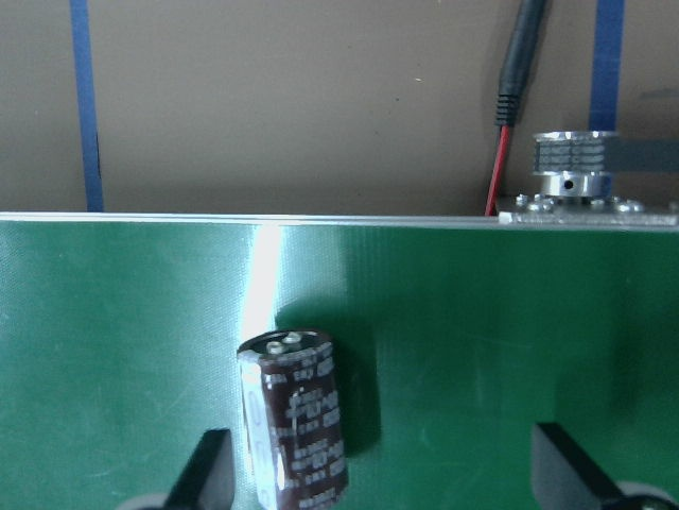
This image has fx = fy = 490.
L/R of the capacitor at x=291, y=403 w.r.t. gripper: Left
